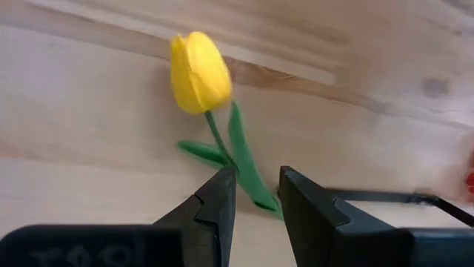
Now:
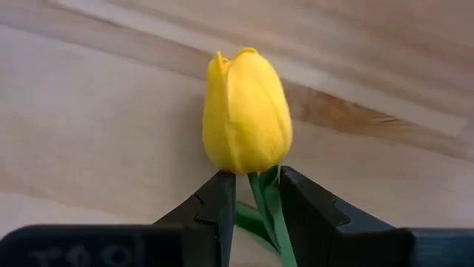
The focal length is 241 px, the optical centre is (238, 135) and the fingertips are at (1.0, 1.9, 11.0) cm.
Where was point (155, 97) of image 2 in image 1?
[128, 72]
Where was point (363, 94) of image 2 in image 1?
[269, 61]
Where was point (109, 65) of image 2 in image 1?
[90, 51]
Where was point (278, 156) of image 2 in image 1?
[224, 92]
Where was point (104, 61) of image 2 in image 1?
[86, 48]
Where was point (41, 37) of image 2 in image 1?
[33, 32]
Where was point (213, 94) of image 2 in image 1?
[177, 58]
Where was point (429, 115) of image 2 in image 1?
[313, 72]
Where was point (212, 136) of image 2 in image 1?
[180, 86]
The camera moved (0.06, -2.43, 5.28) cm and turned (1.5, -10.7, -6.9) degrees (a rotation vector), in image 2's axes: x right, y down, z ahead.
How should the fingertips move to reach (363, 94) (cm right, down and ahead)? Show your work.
Same point in image 1: (269, 61)
Lens distortion: small
Corrected for the turn = (269, 61) rotated by (-1.5, 10.7, 6.9) degrees = (325, 72)
Shift in x = 325 - 363 = -38 px
Pixels from centre = 325 - 238 = 87 px
Depth = (focal length * move right - pixels from centre * move ahead) / shift = (241 * 0.06 - 87 * 5.28) / (-38) = (14.46 - 459.36) / (-38) = -444.9 / (-38) = 11.7 cm
Right of the camera = (x - centre x) * depth / focal length = (363 - 238) * 11.7 / 241 = 6.1 cm
Down from the camera = (y - centre y) * depth / focal length = (94 - 135) * 11.7 / 241 = -2.0 cm
From the fingertips = (right, down, depth) - fingertips = (6.1, -2.0, 11.7) - (1.0, 1.9, 11.0) = (5.1, -3.9, 0.7) cm
If I closed now, would that point be between the fingertips? no
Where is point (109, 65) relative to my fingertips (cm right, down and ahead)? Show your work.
Same point in image 1: (90, 51)
Lens distortion: small
Corrected for the turn = (90, 51) rotated by (-1.5, 10.7, 6.9) degrees = (156, 52)
Shift in x = 156 - 109 = 47 px
Pixels from centre = 156 - 238 = -82 px
Depth = (focal length * move right - pixels from centre * move ahead) / shift = (241 * 0.06 - (-82) * 5.28) / 47 = (14.46 - (-432.96)) / 47 = 447.42 / 47 = 9.5 cm
Right of the camera = (x - centre x) * depth / focal length = (109 - 238) * 9.5 / 241 = -5.1 cm
Down from the camera = (y - centre y) * depth / focal length = (65 - 135) * 9.5 / 241 = -2.8 cm
From the fingertips = (right, down, depth) - fingertips = (-5.1, -2.8, 9.5) - (1.0, 1.9, 11.0) = (-6.1, -4.7, -1.5) cm
If I closed now, would that point be between the fingertips? no
